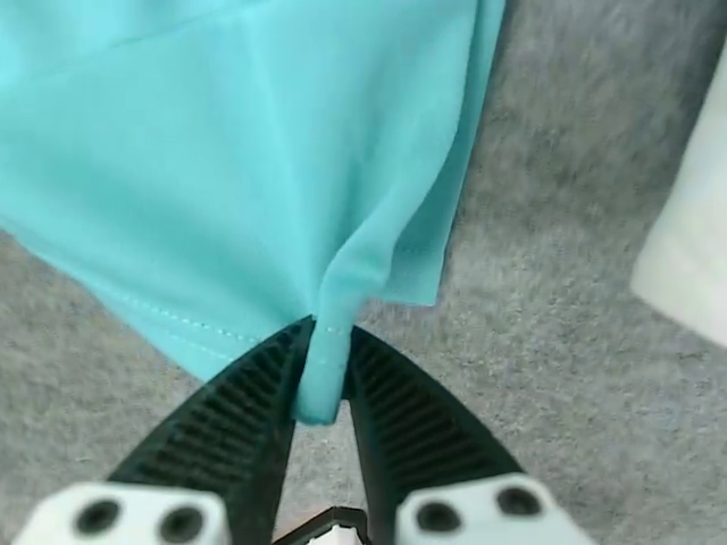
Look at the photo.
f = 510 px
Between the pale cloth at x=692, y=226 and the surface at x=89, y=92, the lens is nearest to the pale cloth at x=692, y=226.
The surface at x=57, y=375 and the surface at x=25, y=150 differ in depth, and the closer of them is the surface at x=25, y=150.
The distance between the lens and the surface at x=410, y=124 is 4.8 inches.
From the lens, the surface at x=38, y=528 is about 2.7 inches away.
